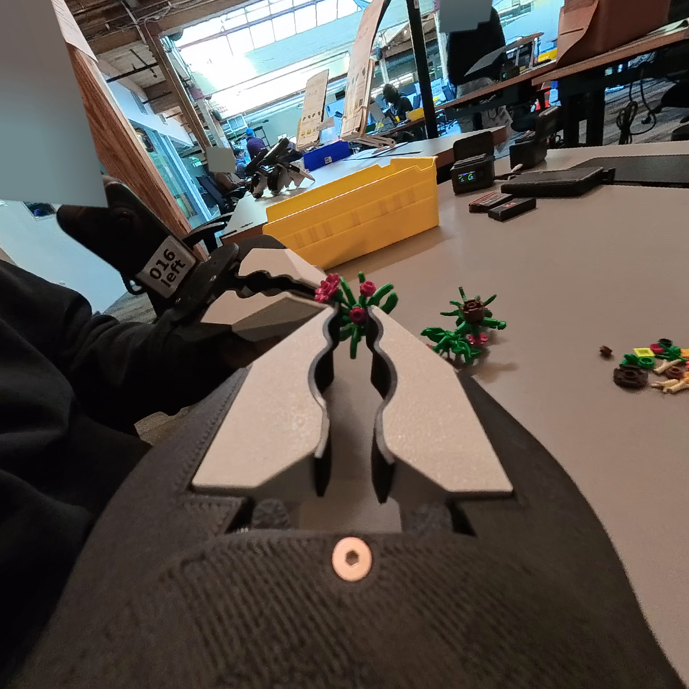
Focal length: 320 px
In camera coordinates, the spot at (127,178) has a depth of 62.0 inches.
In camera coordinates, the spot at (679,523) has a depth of 5.2 inches.
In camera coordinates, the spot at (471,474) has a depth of 2.6 inches.
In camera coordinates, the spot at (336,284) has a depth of 5.8 inches.
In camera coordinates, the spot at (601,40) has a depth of 60.3 inches.
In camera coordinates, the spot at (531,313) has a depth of 10.7 inches.
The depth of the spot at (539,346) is 9.4 inches.
